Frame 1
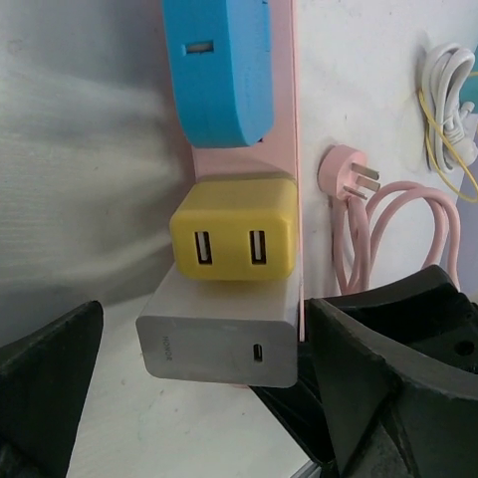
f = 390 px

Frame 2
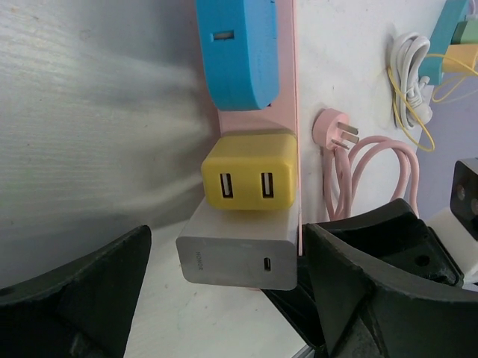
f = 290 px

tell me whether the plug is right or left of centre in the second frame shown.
right

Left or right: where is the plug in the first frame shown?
right

